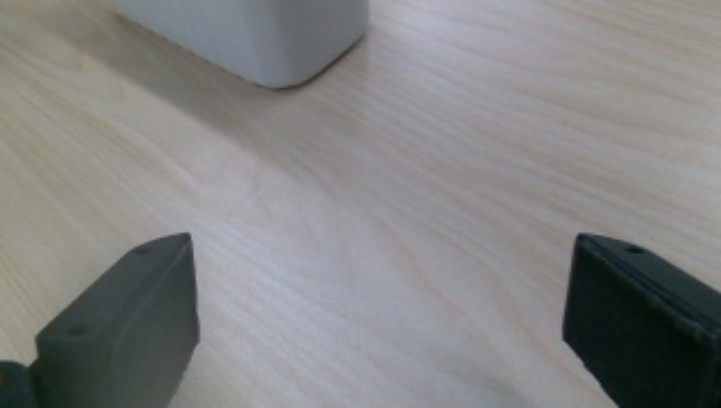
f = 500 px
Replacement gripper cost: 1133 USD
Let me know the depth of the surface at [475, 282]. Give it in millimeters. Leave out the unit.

158

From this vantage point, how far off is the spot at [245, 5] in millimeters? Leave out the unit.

185

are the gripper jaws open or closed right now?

The jaws are open, with a wide gap between them.

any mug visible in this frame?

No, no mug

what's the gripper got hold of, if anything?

Nothing

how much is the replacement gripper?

1133 USD

